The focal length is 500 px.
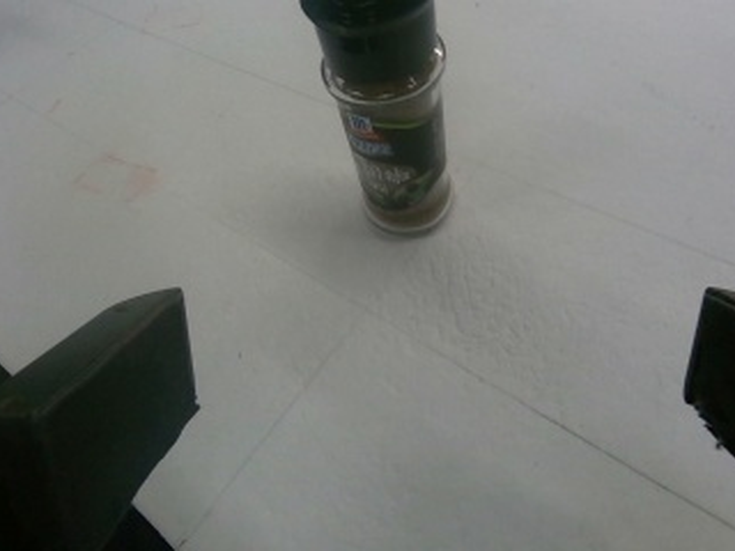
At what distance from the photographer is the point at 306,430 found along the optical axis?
0.611 feet

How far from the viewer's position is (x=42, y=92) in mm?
338

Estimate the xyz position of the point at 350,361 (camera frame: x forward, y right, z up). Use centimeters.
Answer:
(19.8, -0.7, -3.4)

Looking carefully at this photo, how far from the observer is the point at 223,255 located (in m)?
0.238

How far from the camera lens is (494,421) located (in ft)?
0.576

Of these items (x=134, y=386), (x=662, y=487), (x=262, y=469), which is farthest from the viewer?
(x=262, y=469)

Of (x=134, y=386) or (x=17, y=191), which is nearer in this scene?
(x=134, y=386)

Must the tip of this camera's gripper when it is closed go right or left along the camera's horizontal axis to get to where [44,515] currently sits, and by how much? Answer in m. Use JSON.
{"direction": "left", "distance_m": 0.051}

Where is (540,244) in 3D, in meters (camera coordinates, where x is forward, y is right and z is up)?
(0.209, 0.074, 0.013)

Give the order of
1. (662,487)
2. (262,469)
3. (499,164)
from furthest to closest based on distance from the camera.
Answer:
(499,164)
(262,469)
(662,487)

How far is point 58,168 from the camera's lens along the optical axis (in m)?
0.294

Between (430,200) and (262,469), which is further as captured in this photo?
(430,200)

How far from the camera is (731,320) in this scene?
7.7 cm

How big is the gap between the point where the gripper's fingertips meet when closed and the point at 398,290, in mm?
99

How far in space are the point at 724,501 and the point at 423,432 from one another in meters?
0.097

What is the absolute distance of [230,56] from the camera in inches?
12.71

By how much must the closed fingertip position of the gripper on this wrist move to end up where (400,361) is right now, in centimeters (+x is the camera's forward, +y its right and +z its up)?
(8.2, -0.1, -2.7)

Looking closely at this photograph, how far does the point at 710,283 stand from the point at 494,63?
6.43 inches

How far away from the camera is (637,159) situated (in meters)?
0.223

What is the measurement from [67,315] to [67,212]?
0.222ft

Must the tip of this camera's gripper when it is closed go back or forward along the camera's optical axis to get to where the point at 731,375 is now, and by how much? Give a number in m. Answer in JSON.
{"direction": "back", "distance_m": 0.033}

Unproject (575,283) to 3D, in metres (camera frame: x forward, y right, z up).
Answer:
(0.197, 0.084, -0.003)

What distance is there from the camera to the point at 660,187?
0.213 metres

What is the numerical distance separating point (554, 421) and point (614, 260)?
73 millimetres

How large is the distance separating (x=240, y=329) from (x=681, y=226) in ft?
0.626

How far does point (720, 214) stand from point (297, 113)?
0.214 metres
